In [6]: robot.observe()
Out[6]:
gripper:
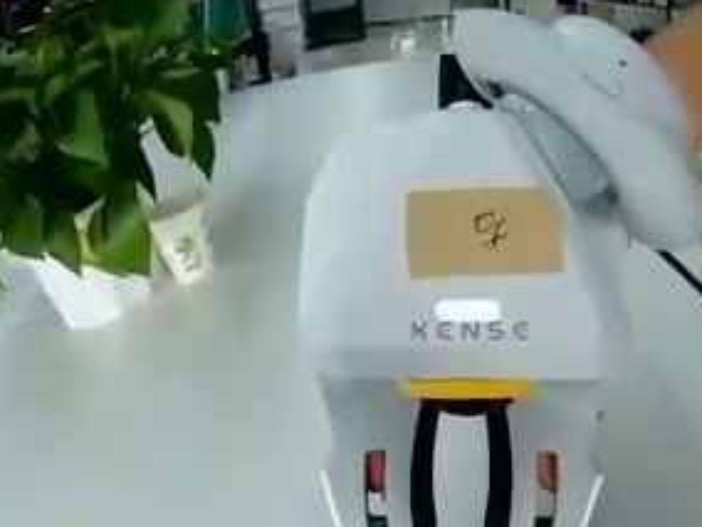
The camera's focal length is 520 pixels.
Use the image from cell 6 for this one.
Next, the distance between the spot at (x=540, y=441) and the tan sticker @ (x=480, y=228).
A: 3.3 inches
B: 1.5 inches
A
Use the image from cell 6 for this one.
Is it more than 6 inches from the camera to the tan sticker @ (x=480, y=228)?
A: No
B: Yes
A
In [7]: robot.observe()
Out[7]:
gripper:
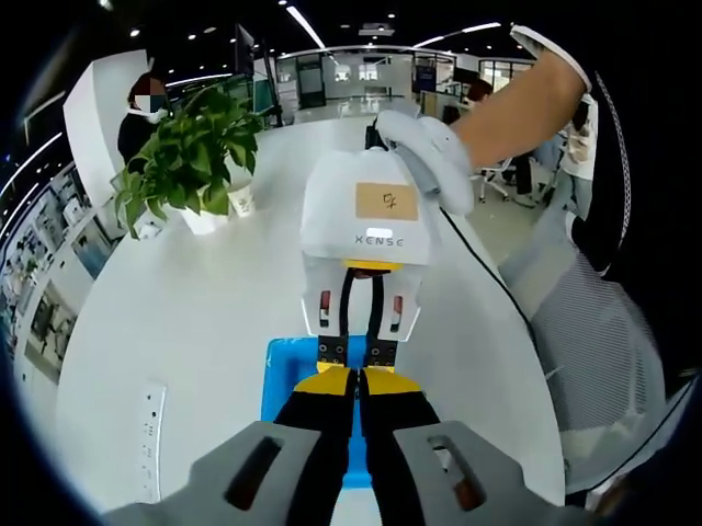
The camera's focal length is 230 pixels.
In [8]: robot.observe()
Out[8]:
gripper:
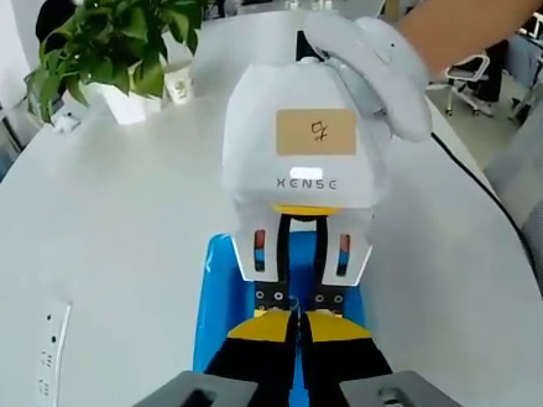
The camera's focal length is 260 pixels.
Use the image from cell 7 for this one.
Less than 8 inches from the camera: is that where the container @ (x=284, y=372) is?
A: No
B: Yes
A
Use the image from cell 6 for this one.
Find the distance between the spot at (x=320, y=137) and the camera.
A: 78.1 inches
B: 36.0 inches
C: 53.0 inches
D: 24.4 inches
B
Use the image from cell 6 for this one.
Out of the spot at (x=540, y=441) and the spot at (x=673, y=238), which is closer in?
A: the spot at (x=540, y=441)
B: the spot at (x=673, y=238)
B
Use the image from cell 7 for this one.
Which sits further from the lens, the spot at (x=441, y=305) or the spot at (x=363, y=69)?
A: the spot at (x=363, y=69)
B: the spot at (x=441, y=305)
A
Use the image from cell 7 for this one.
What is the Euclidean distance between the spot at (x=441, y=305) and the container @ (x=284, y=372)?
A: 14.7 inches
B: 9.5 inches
B
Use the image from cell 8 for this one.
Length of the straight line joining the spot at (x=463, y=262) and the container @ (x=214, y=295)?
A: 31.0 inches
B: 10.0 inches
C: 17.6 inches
B
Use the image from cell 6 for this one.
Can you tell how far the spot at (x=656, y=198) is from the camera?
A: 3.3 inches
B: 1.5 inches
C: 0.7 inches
A
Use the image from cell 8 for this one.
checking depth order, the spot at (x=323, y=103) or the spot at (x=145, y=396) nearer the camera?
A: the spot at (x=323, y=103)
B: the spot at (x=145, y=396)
A
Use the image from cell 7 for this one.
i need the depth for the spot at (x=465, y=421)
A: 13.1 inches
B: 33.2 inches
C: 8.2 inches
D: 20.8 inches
C
